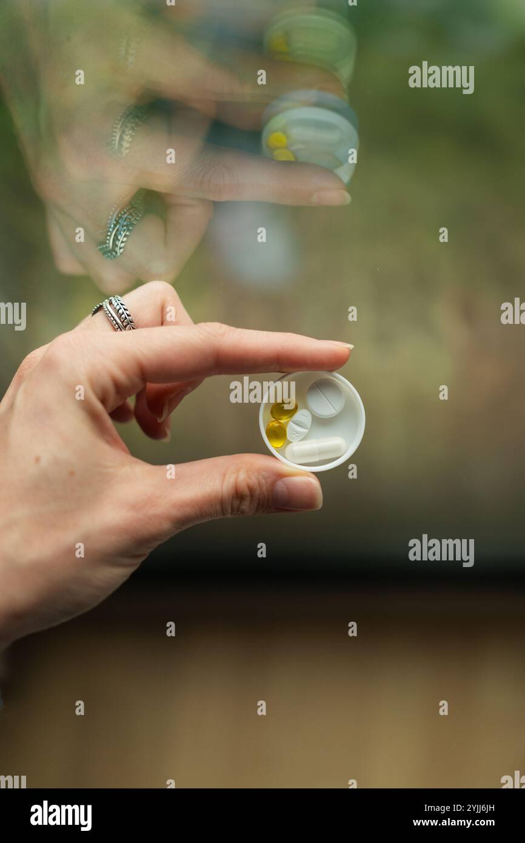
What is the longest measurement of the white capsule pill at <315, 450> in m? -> About 0.021 m
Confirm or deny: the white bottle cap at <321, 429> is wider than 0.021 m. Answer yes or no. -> Yes
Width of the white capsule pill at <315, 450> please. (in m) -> About 0.008 m
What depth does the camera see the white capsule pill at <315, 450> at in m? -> About 0.322 m
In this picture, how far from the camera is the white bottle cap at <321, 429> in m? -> About 0.329 m
